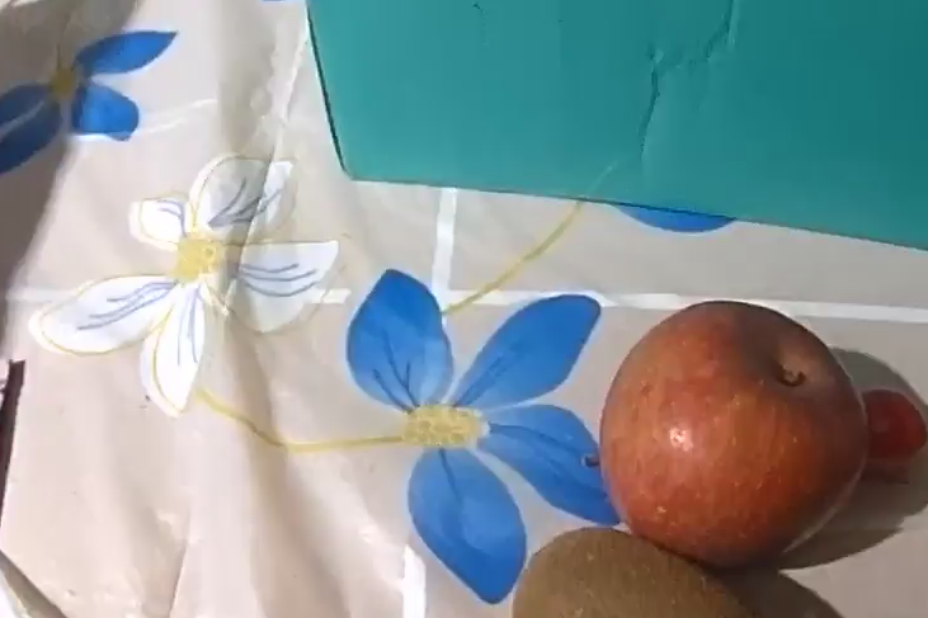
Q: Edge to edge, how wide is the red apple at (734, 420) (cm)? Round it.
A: 6 centimetres
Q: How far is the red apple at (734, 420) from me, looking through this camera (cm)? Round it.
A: 20 centimetres
